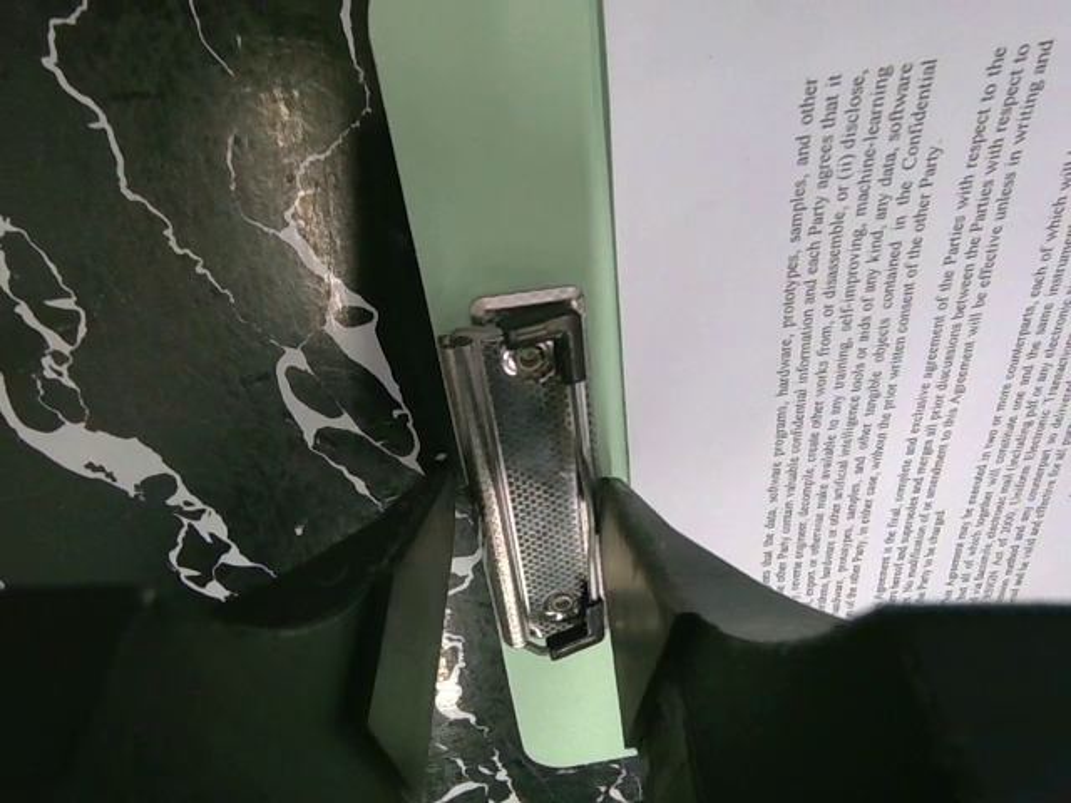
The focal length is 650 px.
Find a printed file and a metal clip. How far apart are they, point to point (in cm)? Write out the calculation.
Printed file: at (804, 285), depth ≈ 13.3 cm
Metal clip: at (532, 485), depth ≈ 14.2 cm
Offset in the image plane ≈ 7.0 cm
Depth offset = 14.2 - 13.3 = 0.9 cm
Total distance = sqrt(offset in the image plane^2 + depth offset^2) = sqrt(7.0^2 + 0.9^2) = 7.1 cm
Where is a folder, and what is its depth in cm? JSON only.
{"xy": [494, 184], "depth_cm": 11.6}
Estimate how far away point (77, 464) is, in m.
0.138
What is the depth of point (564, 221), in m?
0.121
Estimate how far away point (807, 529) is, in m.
0.169
